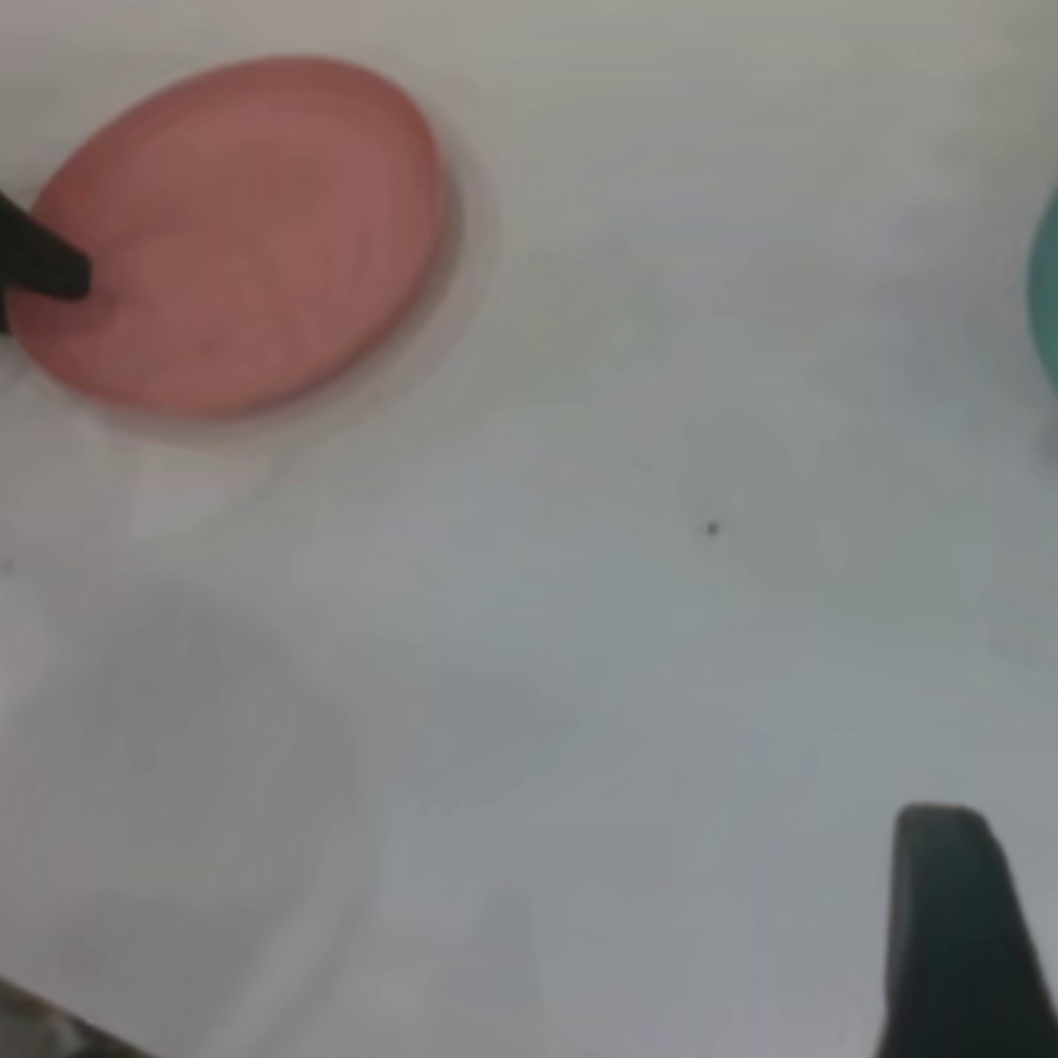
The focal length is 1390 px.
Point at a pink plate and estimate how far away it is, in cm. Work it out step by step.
Position in the image: (257, 211)
Edges: (24, 346), (432, 141)
Size in pixels = √((432 − 24)² + (346 − 141)²) = 457 px
Real size ≈ 19.6 cm
Depth = focal length × real size / size in pixels = 1390 × 19.6 / 457 = 59.6 cm
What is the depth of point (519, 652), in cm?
49.8
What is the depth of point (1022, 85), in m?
0.583
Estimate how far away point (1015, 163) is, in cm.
56.4
